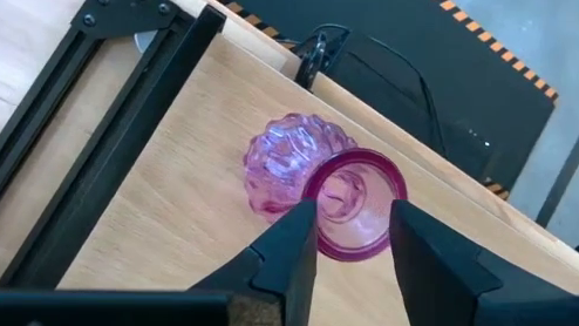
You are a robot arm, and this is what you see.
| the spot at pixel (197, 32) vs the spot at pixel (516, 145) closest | spot at pixel (197, 32) |
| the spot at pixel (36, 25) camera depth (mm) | 323 |
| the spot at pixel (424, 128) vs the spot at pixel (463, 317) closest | spot at pixel (463, 317) |
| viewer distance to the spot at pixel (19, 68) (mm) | 324 |
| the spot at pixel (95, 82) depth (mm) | 336 |
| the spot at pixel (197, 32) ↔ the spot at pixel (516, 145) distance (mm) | 1519 |
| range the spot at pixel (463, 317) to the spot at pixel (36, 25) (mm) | 376 |
